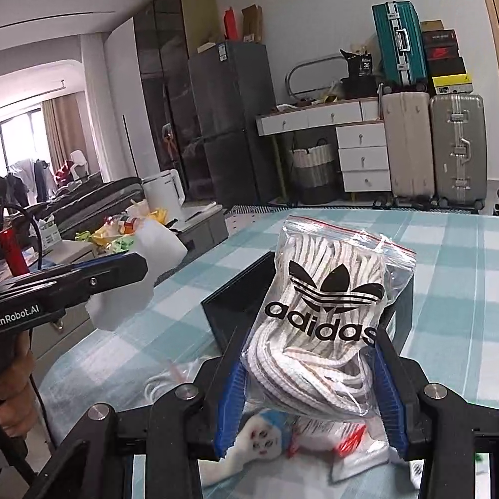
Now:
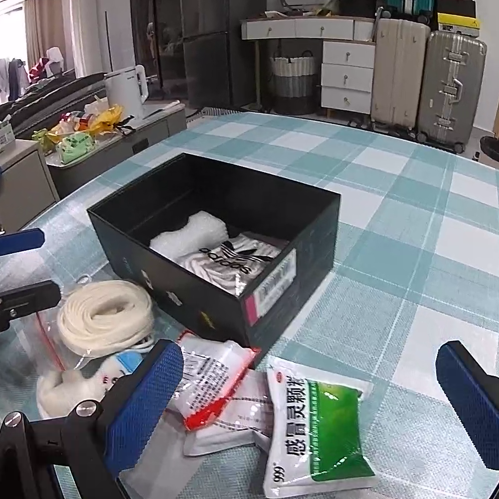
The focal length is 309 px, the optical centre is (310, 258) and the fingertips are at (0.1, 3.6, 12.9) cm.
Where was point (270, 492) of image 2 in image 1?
[415, 483]
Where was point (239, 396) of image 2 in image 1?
[368, 431]
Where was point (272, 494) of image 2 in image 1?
[418, 483]
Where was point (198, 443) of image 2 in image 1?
[346, 467]
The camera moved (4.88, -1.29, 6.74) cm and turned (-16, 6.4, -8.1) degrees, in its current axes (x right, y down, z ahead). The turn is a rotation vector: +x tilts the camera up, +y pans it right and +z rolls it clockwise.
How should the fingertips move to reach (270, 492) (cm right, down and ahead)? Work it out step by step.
Match in image 1: (415, 483)
Lens distortion: too large to triangulate
Estimated depth: about 11.4 cm
Right of the camera: about -1.9 cm
Down from the camera: about 11.1 cm
Offset = (right, down, depth) - fingertips = (-1.9, 11.1, 11.4) - (0.1, 3.6, 12.9) = (-2.0, 7.5, -1.5) cm
Would the fingertips close on that exact spot? no
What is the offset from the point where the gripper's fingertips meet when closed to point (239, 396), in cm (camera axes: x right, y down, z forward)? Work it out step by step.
Match in image 1: (368, 431)
Lens distortion: too large to triangulate
Estimated depth: about 16.7 cm
Right of the camera: about -4.2 cm
Down from the camera: about 8.2 cm
Offset = (right, down, depth) - fingertips = (-4.2, 8.2, 16.7) - (0.1, 3.6, 12.9) = (-4.3, 4.6, 3.8) cm
Would the fingertips close on that exact spot? no
